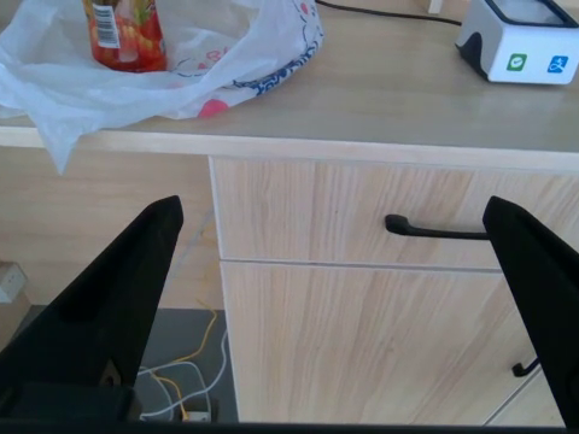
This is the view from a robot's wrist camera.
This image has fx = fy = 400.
Question: Answer this for the image: point (24, 81) closer to the camera than point (345, 172)? Yes or no?
Answer: Yes.

Question: I'm wondering how far point (261, 256) is from point (428, 103). I need it in cm. Just the number.
Answer: 23.4

Question: How much is the distance from point (169, 400) to point (521, 112)? I need it in cm. Just the number.
Answer: 110.7

Question: Does point (169, 400) or point (521, 112) sit farther from the camera?
Answer: point (169, 400)

Question: quick q: point (261, 256) under 100 centimeters from the cam? Yes or no?
Answer: Yes.

